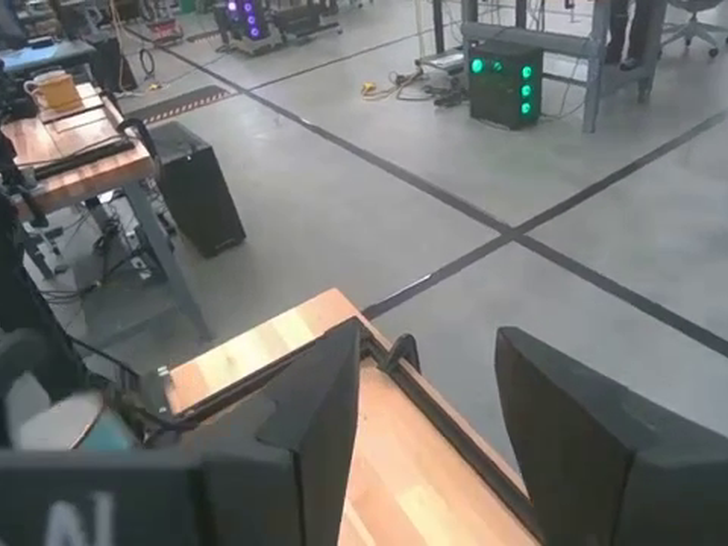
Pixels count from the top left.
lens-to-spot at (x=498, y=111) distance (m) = 3.51
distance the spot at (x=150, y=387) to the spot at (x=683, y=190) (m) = 2.71
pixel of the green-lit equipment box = (x=505, y=82)
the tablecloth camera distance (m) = not found
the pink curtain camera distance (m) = not in frame
